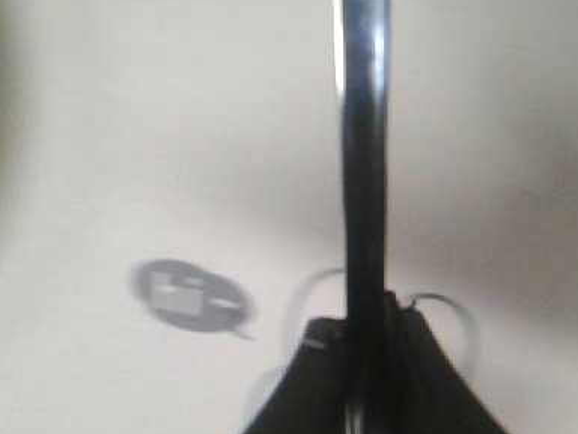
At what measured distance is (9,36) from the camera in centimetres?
18.9

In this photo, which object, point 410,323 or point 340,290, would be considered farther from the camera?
point 340,290

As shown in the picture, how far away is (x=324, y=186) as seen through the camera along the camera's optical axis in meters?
0.18

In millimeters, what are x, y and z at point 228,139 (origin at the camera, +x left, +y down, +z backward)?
(15, -19, -187)

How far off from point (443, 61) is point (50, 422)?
0.468ft

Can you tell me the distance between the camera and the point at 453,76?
6.82 inches

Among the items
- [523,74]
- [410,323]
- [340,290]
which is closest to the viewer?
[410,323]

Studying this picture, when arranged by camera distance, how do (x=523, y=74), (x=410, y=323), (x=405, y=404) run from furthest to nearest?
(x=523, y=74) > (x=410, y=323) > (x=405, y=404)

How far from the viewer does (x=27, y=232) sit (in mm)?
201

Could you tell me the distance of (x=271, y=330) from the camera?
7.73 inches

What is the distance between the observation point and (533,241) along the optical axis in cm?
17.9

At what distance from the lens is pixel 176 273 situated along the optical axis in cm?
19.7

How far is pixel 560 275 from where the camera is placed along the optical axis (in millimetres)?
179

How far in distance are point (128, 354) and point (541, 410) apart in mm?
108

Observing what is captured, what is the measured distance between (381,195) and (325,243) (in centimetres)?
7.5

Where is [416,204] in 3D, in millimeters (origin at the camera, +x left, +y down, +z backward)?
(-32, -3, -182)

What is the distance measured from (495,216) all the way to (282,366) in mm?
68

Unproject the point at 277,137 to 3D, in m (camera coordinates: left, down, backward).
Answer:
(0.003, -0.020, -0.184)

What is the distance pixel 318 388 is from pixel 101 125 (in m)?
0.12

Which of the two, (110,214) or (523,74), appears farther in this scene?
(110,214)

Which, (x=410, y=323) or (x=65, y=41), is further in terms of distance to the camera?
(x=65, y=41)

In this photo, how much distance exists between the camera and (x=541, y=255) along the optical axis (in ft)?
0.59

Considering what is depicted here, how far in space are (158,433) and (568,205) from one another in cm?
12.3
